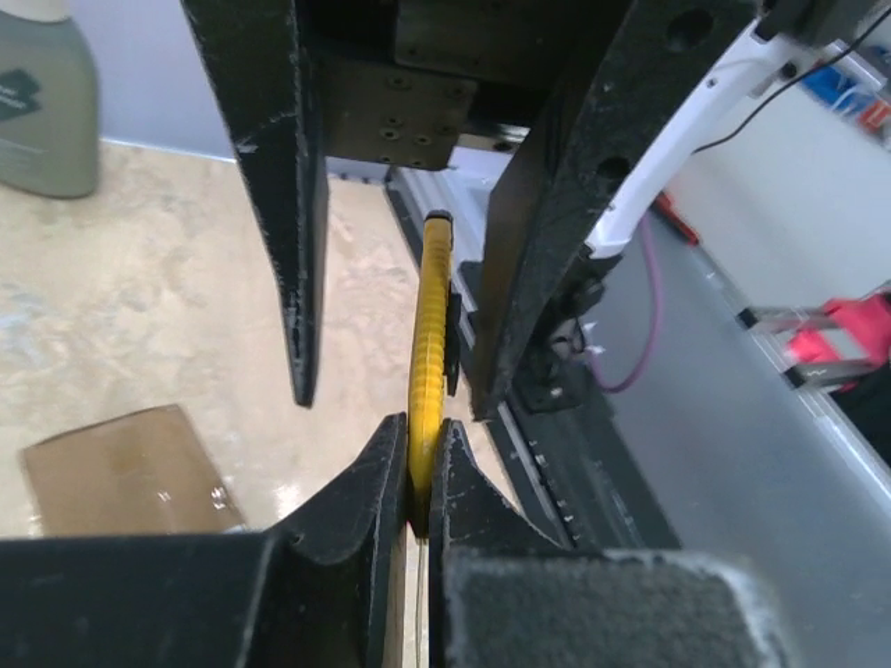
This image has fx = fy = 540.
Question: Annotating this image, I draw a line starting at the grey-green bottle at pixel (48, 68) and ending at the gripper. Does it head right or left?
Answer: Right.

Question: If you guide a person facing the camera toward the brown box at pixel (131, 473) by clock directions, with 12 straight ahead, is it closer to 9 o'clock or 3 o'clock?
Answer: 3 o'clock.

